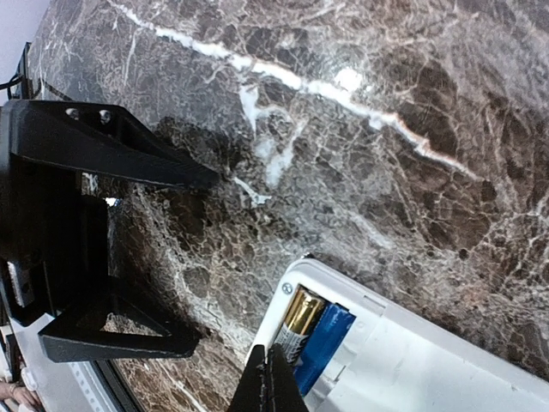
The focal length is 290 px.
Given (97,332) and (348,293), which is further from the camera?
(97,332)

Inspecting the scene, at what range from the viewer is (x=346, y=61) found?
9.2 cm

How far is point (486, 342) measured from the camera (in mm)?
71

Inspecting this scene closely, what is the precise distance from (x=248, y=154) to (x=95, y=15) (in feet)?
0.726

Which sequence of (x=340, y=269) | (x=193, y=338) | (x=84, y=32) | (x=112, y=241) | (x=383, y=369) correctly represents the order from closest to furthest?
(x=383, y=369), (x=340, y=269), (x=193, y=338), (x=112, y=241), (x=84, y=32)

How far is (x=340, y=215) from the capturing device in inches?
3.81

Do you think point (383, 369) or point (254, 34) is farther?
point (254, 34)

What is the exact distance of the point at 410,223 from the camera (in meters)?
0.085

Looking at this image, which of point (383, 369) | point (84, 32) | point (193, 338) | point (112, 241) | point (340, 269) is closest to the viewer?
point (383, 369)

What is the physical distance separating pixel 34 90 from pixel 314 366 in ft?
1.400

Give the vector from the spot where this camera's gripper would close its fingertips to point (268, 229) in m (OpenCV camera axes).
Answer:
(0.000, -0.043, 0.018)

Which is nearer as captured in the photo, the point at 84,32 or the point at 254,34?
the point at 254,34

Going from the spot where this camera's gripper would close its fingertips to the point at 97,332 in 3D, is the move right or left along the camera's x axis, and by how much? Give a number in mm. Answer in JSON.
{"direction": "left", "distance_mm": 81}

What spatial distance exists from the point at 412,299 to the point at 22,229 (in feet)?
0.502

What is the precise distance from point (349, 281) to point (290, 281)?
0.019 meters

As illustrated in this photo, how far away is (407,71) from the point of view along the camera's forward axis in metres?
0.082

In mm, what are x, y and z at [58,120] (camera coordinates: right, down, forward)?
(-71, -30, 81)

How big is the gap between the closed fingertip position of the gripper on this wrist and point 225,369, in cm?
4.7

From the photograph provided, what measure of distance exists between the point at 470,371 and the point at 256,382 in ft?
0.200

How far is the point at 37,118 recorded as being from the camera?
0.256 ft

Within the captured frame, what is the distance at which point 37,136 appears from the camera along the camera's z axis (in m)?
0.080

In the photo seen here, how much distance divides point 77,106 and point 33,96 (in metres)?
0.309

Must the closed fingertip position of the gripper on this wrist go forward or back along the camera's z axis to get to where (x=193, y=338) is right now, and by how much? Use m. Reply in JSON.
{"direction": "forward", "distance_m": 0.036}

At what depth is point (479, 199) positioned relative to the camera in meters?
0.073

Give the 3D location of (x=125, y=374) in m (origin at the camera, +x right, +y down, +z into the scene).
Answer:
(-0.105, 0.126, 0.178)

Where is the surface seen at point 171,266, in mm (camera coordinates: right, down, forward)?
(-48, 30, 141)

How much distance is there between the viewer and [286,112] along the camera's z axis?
0.345 feet
